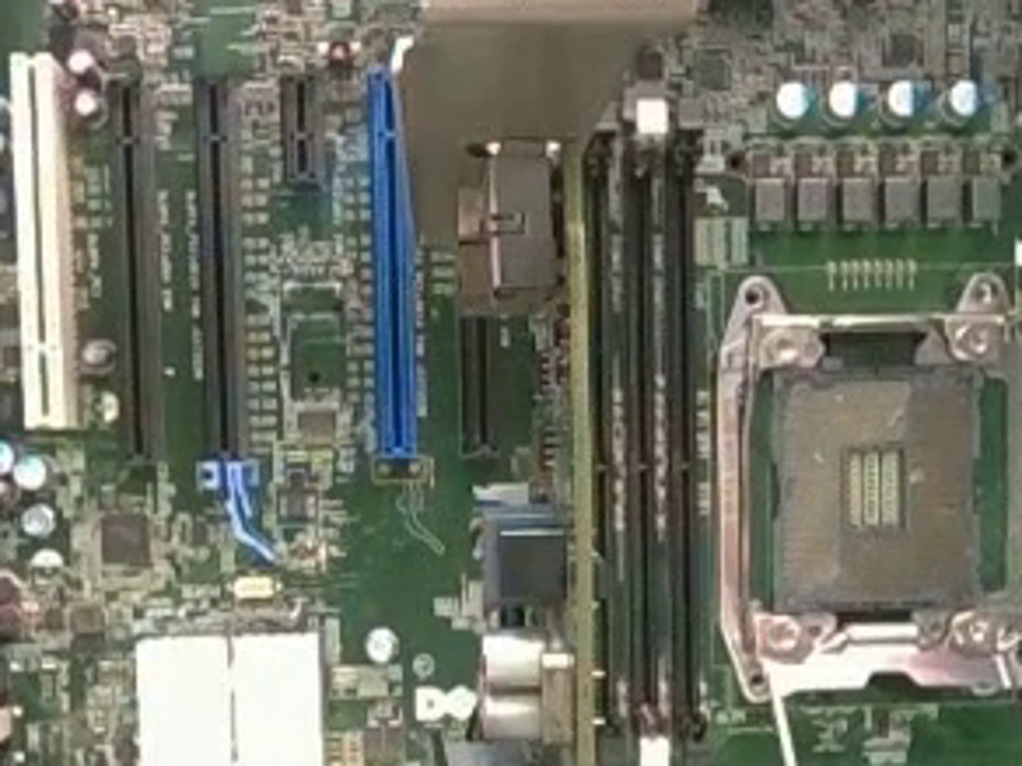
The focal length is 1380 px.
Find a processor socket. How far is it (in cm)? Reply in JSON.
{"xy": [869, 428], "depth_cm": 33.4}
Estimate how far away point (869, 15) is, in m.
0.329
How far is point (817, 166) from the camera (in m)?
0.331
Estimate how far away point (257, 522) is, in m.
0.335
